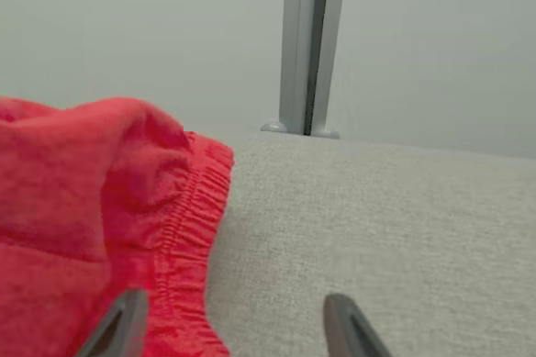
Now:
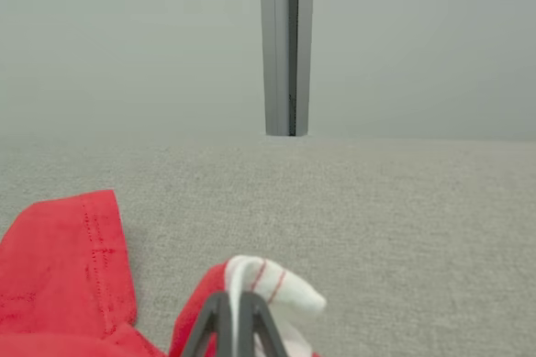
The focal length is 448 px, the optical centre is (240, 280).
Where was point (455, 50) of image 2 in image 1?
[501, 43]
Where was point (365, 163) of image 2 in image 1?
[409, 188]
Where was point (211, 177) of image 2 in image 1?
hidden
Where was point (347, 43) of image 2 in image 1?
[379, 25]
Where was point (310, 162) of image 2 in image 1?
[342, 182]
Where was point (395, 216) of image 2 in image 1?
[454, 272]
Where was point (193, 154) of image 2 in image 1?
hidden
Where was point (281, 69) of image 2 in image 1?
[301, 49]
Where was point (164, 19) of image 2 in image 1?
out of view
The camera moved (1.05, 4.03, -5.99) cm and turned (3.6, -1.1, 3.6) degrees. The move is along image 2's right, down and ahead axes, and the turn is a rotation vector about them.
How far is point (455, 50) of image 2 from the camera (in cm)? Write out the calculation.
Match in image 1: (501, 43)
Lens distortion: too large to triangulate
Depth by eye ≈ 55.0 cm
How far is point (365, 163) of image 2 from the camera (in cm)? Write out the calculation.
Match in image 1: (409, 188)
Lens distortion: small
Without the rotation = (409, 188) rotated by (-3.6, 1.1, -3.6) degrees = (412, 206)
Parallax in x = 412 - 365 = 47 px
Pixels from centre = 412 - 240 = 172 px
Depth = (focal length · move right - pixels from centre · move ahead) / parallax = (448 · 1.05 - 172 · (-5.99)) / 47 = (470.4 - (-1030.28)) / 47 = 1500.68 / 47 = 31.9 cm
